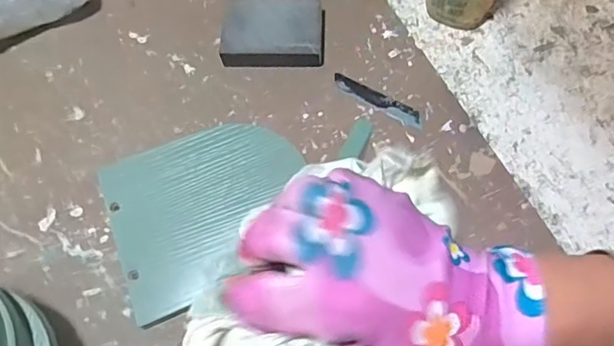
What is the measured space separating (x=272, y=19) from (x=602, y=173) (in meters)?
0.353

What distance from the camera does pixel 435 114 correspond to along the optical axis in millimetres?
491

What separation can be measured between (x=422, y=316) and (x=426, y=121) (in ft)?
0.974

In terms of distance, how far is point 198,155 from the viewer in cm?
48.0

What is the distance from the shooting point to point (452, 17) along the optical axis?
52.1 centimetres

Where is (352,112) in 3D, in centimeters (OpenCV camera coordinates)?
(4.5, -5.9, 49.9)

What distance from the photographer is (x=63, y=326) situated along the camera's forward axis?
1.478ft

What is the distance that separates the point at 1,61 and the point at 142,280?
27.9 centimetres

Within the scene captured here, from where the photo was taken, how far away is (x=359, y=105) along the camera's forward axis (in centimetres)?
50.0

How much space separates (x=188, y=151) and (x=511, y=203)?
0.974 ft

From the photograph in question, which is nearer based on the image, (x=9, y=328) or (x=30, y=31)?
(x=9, y=328)

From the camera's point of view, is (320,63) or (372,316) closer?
(372,316)

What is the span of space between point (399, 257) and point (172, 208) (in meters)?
0.285

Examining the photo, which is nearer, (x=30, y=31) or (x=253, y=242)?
(x=253, y=242)

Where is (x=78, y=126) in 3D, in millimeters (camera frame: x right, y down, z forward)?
(-215, -45, 510)

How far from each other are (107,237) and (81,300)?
0.179 feet

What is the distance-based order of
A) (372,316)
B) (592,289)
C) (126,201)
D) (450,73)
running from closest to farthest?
1. (372,316)
2. (592,289)
3. (126,201)
4. (450,73)

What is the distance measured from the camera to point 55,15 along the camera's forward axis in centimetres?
53.6

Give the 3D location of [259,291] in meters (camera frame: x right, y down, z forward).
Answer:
(-0.019, 0.048, 0.215)

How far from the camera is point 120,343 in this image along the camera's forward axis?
445mm

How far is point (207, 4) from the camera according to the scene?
0.556 metres

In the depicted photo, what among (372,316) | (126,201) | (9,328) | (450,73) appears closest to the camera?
(372,316)

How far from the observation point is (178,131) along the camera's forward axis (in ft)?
1.646
